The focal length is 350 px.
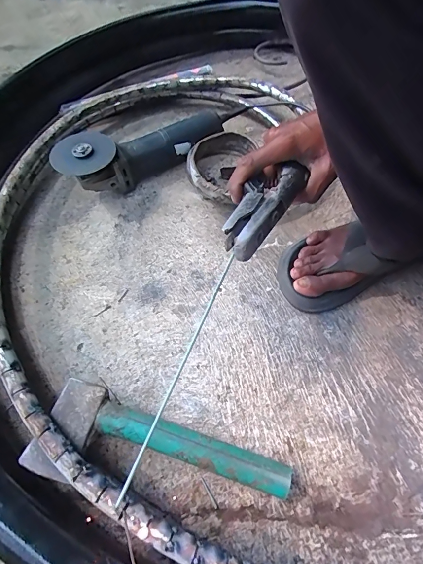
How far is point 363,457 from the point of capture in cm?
38.7

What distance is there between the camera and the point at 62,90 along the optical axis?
2.146 ft

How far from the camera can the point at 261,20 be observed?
747 mm

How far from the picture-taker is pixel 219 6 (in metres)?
0.723

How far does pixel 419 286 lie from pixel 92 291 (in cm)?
46.4

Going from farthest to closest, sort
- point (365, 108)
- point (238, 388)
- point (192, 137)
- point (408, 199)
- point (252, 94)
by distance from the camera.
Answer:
1. point (252, 94)
2. point (192, 137)
3. point (238, 388)
4. point (408, 199)
5. point (365, 108)

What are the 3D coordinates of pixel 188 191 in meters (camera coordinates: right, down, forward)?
(-0.040, -0.155, 0.596)

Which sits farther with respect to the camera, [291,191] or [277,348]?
[277,348]

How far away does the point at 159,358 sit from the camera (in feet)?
1.480

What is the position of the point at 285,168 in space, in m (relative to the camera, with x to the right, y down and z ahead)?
(0.079, -0.121, 0.371)

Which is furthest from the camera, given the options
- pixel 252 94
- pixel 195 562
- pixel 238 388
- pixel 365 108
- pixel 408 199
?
pixel 252 94

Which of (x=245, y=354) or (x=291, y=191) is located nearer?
(x=291, y=191)

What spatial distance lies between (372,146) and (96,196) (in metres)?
0.448

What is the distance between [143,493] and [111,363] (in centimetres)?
15.4

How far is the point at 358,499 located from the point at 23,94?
0.764m

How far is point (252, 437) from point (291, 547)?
0.107 metres

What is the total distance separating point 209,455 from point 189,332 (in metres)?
0.157

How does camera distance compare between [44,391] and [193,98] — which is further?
[193,98]

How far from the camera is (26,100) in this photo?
24.02 inches

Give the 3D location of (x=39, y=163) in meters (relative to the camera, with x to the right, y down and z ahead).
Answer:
(-0.287, -0.197, 0.582)

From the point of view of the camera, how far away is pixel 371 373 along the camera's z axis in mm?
432

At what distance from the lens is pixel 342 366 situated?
43.8 centimetres

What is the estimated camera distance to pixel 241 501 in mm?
370
